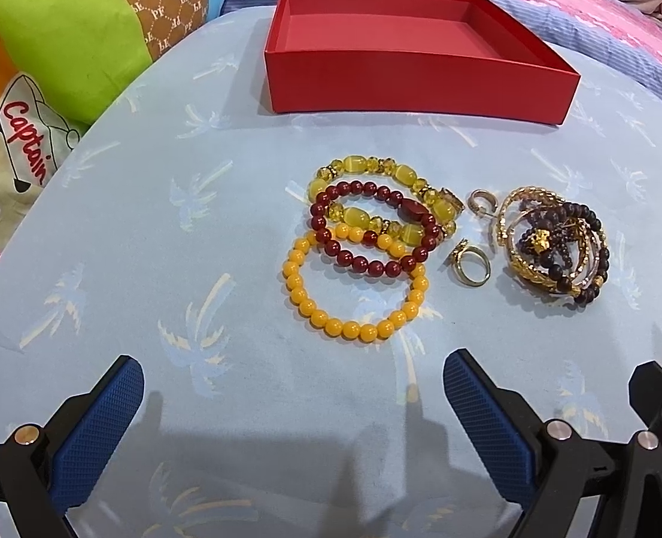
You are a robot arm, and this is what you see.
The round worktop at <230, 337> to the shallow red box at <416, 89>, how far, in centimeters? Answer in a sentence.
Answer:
The distance separating the round worktop at <230, 337> and the shallow red box at <416, 89> is roughly 20 cm.
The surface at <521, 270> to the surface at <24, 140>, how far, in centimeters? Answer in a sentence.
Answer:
The distance separating the surface at <521, 270> and the surface at <24, 140> is roughly 38 cm.
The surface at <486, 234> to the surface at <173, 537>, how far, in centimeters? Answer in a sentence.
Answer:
The distance separating the surface at <486, 234> and the surface at <173, 537> is roughly 21 cm.
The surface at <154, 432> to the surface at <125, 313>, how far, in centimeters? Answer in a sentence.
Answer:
The distance separating the surface at <154, 432> and the surface at <125, 313> is roughly 6 cm.
